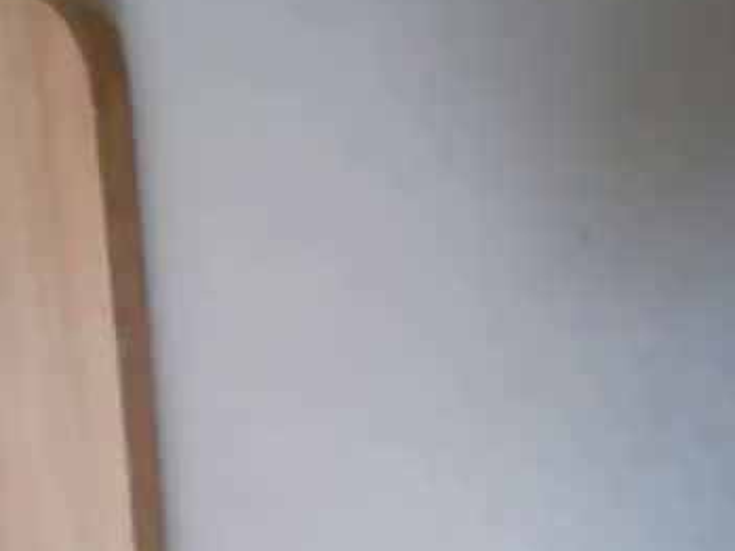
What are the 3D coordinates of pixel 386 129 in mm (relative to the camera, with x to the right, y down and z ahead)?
(2, -22, 116)

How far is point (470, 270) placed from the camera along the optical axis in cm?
11.6

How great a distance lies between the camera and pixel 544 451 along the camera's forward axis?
0.119m

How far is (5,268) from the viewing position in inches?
5.88

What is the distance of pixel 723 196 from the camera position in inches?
3.95

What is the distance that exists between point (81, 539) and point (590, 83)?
14.1 cm

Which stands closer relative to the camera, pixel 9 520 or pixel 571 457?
pixel 571 457

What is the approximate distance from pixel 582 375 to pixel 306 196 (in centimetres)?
5.0

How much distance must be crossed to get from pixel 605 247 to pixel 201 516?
0.335ft

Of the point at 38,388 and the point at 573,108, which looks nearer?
the point at 573,108

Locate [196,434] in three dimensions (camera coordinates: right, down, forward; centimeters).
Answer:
(-3.6, 3.4, 15.1)

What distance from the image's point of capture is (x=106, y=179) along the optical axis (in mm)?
132

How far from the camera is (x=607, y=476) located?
115 millimetres

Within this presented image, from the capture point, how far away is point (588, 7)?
3.99 inches

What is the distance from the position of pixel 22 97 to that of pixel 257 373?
0.229 feet

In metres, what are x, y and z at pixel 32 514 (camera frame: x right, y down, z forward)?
(-0.084, 0.061, 0.170)

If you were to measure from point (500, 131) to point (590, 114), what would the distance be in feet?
0.037

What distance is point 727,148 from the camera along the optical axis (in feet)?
0.324

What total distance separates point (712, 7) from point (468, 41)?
1.08 inches

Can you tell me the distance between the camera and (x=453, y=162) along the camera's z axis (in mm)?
113

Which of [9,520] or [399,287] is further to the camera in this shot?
[9,520]
